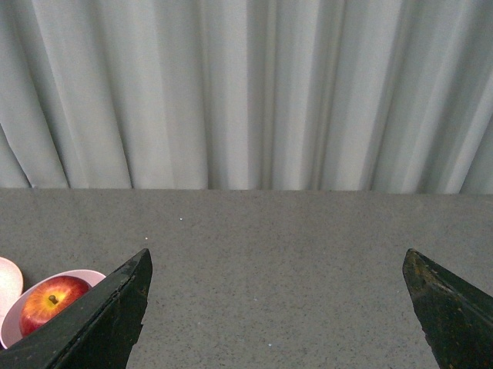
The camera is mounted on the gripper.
The fingertips would draw even with the apple @ (x=51, y=304) after a forward move of 15.4 cm.
In the wrist view, the vertical jog that puts the tool tip in line with the apple @ (x=51, y=304) is 21.5 cm down.
With the gripper as reference, the apple @ (x=51, y=304) sits to the left.
